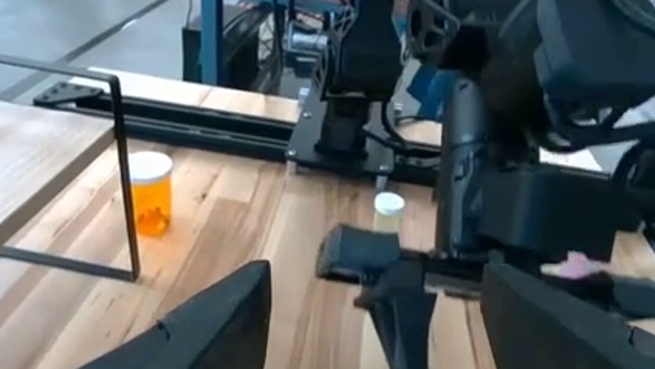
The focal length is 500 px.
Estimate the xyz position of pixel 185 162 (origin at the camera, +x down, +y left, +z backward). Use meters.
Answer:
(-0.025, 0.163, -0.581)

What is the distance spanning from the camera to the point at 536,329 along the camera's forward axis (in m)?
0.083

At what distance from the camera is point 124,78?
738 mm

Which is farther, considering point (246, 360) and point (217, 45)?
point (217, 45)

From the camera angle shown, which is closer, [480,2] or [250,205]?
[480,2]

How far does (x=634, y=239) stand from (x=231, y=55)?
1711mm

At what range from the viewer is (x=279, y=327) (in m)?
0.393

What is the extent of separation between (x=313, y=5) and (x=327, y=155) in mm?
995

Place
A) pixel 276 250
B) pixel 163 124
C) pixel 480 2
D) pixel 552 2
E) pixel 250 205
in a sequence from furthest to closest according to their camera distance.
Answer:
pixel 163 124 → pixel 250 205 → pixel 276 250 → pixel 480 2 → pixel 552 2

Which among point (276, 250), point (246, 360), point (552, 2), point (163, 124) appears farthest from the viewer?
point (163, 124)

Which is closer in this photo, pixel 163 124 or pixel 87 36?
pixel 163 124

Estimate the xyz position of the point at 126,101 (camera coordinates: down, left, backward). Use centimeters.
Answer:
(-10.4, 25.4, -64.3)

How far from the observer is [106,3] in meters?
3.663

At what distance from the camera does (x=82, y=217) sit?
0.479 meters

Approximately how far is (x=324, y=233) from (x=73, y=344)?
0.237 m

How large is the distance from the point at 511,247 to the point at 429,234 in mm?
285

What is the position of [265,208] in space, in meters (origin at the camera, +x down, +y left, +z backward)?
(0.025, 0.064, -0.523)

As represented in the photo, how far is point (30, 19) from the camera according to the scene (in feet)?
10.576

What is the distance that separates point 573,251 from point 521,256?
2.3cm

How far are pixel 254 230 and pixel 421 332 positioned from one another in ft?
0.886

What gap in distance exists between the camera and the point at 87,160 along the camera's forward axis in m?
0.319

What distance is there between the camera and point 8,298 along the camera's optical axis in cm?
38.9

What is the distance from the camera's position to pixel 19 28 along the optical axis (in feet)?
10.099
